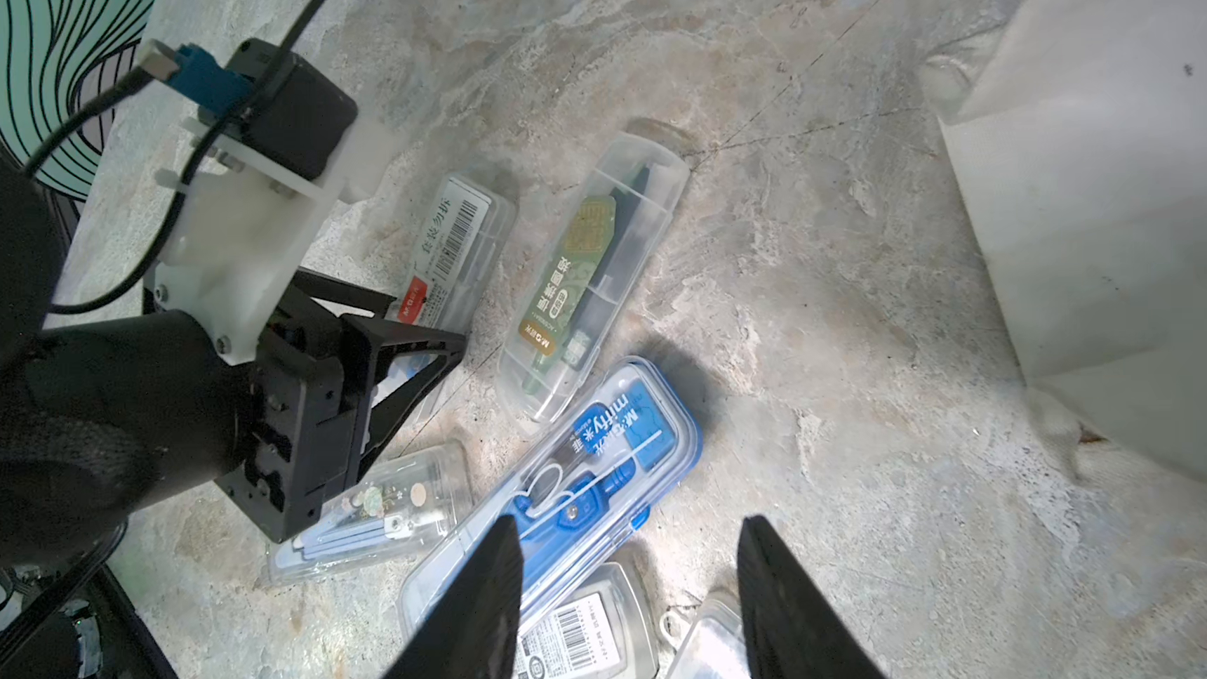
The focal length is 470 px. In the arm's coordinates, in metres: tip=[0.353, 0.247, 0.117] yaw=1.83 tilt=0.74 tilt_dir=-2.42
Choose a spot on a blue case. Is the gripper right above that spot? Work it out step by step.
Blue case: at (616, 453)
Going straight down, the gripper lands at: (722, 454)
Offset right in the image ~ -0.039 m
Offset up in the image ~ 0.001 m
Image right, in the arm's axes = (cos(yaw), sin(yaw)) = (cos(1.83), sin(1.83)) = (-0.256, 0.967)
Image up, in the arm's axes = (-sin(yaw), cos(yaw)) = (-0.967, -0.256)
Move = offset right * image right + offset up * image up = -0.039 * (-0.256, 0.967) + 0.001 * (-0.967, -0.256) = (0.009, -0.038) m
Goal = tip + move = (0.353, 0.247) + (0.009, -0.038) = (0.362, 0.209) m
Distance to move = sqrt(0.009**2 + (-0.038)**2) = 0.039 m
Lined up (within 0.02 m)? 0.039 >= 0.02, so no
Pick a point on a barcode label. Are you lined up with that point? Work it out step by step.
Barcode label: at (564, 649)
Going straight down, the gripper lands at: (722, 454)
Offset right in the image ~ -0.064 m
Offset up in the image ~ -0.073 m
Image right, in the arm's axes = (cos(yaw), sin(yaw)) = (cos(1.83), sin(1.83)) = (-0.256, 0.967)
Image up, in the arm's axes = (-sin(yaw), cos(yaw)) = (-0.967, -0.256)
Move = offset right * image right + offset up * image up = -0.064 * (-0.256, 0.967) + (-0.073) * (-0.967, -0.256) = (0.087, -0.043) m
Goal = tip + move = (0.353, 0.247) + (0.087, -0.043) = (0.440, 0.204) m
Distance to move = sqrt(0.087**2 + (-0.043)**2) = 0.097 m
Lined up (within 0.02 m)? 0.097 >= 0.02, so no
